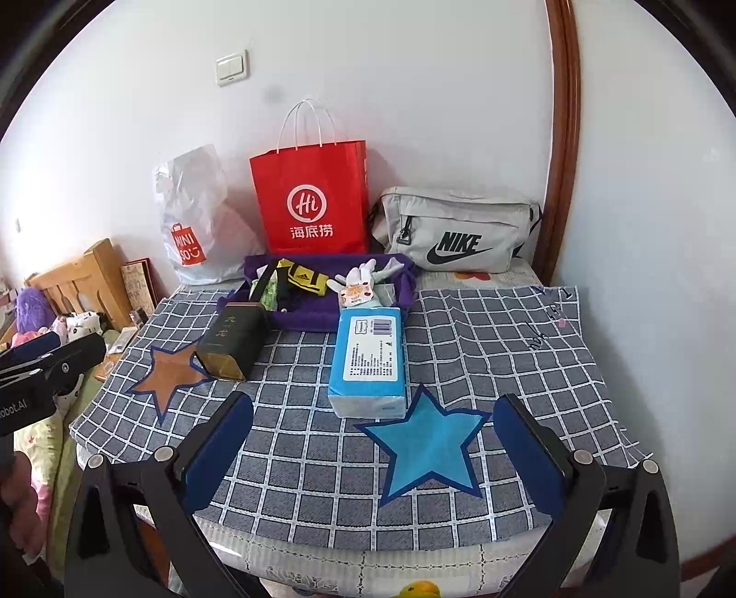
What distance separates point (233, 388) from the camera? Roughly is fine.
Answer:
38 cm.
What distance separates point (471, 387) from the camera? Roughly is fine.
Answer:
36 cm.
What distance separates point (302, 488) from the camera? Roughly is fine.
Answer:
27 cm.
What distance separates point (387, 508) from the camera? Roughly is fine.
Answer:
25 cm.
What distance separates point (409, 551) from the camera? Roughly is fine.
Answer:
21 cm.
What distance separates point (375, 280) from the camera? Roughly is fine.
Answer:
55 cm.
